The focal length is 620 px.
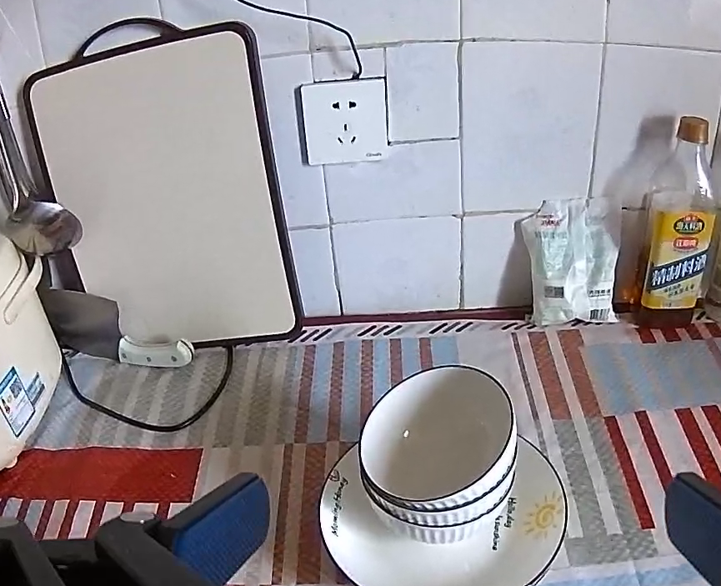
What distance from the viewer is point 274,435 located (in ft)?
2.057

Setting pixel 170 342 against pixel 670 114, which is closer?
pixel 670 114

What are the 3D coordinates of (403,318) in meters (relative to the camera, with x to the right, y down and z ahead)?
(0.053, 0.031, 0.761)

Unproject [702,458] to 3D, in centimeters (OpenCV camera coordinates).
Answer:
(33.1, 16.1, 52.7)

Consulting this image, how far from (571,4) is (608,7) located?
0.039 meters

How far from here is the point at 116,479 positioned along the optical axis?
1.948 feet

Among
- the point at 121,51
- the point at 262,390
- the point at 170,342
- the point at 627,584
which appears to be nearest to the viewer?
the point at 627,584

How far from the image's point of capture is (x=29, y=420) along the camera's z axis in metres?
0.622

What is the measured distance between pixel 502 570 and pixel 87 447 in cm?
46.3

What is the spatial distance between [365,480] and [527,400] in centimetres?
25.2

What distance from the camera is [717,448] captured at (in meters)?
0.534

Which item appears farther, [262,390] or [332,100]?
[262,390]

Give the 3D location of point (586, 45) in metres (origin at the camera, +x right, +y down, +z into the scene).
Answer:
(0.223, -0.260, 0.576)

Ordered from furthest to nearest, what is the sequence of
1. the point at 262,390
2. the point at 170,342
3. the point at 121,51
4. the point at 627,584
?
1. the point at 170,342
2. the point at 262,390
3. the point at 121,51
4. the point at 627,584

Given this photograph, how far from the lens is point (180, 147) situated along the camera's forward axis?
62.9 centimetres

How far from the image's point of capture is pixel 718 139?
0.621m

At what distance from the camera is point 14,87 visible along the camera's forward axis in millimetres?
605

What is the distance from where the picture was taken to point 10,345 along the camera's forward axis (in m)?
0.600

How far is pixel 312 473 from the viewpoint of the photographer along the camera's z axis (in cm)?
58.0

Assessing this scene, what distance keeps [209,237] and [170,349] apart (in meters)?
0.138

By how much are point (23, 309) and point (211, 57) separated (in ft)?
1.117

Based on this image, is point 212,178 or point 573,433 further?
point 212,178

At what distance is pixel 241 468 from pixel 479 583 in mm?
269
